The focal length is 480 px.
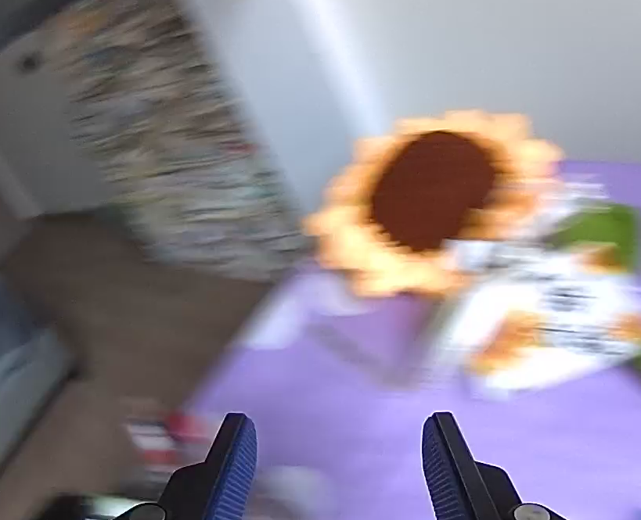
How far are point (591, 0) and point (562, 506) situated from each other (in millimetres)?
551

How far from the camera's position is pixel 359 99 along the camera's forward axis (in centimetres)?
72.3

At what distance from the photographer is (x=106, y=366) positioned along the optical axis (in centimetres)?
141.3

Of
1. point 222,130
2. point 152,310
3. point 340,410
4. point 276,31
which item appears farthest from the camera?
point 152,310

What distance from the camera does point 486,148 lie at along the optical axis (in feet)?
1.197

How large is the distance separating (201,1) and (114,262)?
1529mm

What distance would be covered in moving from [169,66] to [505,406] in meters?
0.994

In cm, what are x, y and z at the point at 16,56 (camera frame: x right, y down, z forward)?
(-152.5, -105.2, 192.4)

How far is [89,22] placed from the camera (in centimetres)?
102.5

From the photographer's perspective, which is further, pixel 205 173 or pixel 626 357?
pixel 205 173

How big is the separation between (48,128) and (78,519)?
258.9 cm

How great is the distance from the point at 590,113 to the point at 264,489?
60.2 centimetres

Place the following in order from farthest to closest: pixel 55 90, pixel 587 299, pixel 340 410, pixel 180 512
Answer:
pixel 55 90 → pixel 340 410 → pixel 587 299 → pixel 180 512

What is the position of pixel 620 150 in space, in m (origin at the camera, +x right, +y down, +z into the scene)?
(0.414, -0.162, 0.569)

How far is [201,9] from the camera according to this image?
709 mm

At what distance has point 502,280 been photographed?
28.0 centimetres

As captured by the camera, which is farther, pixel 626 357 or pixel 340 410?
pixel 340 410

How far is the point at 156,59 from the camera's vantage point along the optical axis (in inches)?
38.86

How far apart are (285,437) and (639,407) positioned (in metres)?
0.236

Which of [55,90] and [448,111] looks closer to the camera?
[448,111]

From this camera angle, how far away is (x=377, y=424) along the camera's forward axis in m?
0.301

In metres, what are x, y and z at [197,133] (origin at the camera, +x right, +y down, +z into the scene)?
(-0.295, -0.307, 1.109)

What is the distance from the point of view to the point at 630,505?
0.190m
